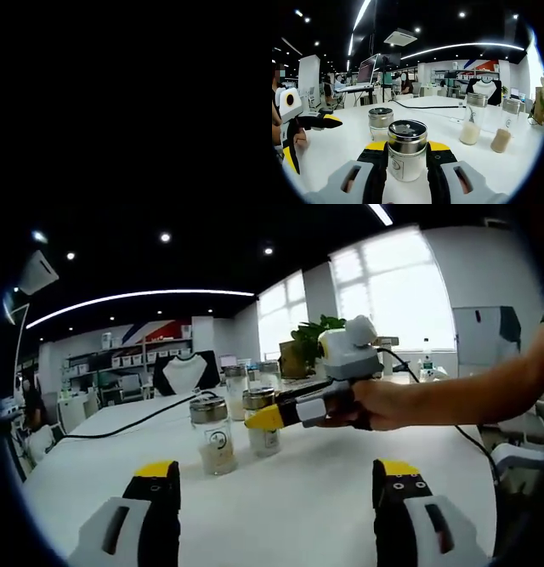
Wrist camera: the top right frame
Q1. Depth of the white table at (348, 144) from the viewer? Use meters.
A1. 0.163 m

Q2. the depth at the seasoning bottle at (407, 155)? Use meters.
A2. 0.081 m

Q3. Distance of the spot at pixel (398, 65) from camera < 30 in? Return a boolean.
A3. false

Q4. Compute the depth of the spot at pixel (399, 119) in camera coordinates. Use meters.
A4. 0.342 m

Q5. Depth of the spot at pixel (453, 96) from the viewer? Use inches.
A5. 172.6 in

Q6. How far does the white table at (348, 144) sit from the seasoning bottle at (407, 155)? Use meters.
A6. 0.169 m

